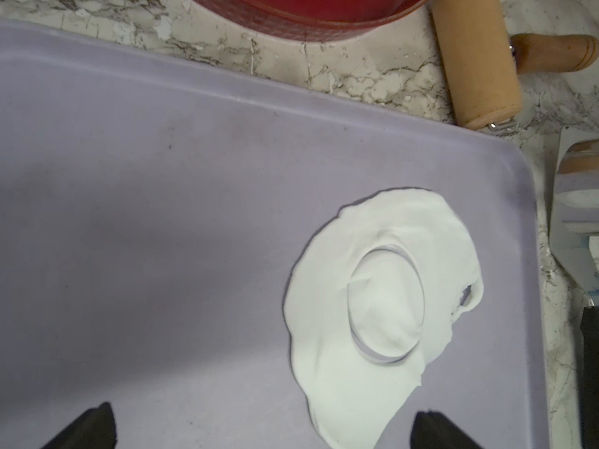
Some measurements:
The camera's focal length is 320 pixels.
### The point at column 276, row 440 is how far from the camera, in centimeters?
Approx. 16.9cm.

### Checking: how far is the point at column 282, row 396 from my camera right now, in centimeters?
Approx. 17.4cm.

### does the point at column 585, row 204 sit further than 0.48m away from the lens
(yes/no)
No.

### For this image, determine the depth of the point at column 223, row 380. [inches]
Approx. 6.3in.

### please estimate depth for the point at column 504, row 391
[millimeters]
Approx. 259mm.

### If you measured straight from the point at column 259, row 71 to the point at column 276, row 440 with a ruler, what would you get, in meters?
Approx. 0.199m.

